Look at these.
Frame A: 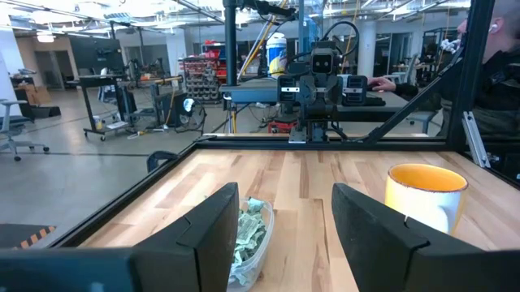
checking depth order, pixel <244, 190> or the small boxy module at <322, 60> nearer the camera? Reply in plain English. Pixel <244, 190>, I think.
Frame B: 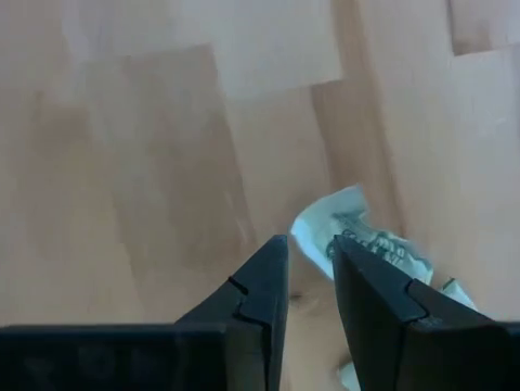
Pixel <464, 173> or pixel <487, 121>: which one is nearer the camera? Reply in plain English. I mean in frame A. I'd say pixel <464, 173>.
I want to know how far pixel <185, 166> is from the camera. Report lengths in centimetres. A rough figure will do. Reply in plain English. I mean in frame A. Somewhere near 52 centimetres.
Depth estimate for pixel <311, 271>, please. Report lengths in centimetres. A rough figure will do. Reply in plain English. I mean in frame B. Its depth is about 13 centimetres.
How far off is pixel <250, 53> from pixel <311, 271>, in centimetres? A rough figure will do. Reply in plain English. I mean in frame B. The distance is about 8 centimetres.
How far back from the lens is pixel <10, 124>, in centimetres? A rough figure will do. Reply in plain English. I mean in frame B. Looks like 11 centimetres.
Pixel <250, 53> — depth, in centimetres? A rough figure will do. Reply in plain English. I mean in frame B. That's 12 centimetres.
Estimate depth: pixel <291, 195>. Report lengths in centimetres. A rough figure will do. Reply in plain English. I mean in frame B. Its depth is about 13 centimetres.
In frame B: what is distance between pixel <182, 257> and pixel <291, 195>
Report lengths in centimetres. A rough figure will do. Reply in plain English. That's roughly 4 centimetres.
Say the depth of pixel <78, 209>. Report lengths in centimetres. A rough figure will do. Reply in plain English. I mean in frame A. Estimated at 179 centimetres.
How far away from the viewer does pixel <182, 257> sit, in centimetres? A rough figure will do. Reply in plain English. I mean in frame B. Around 12 centimetres.
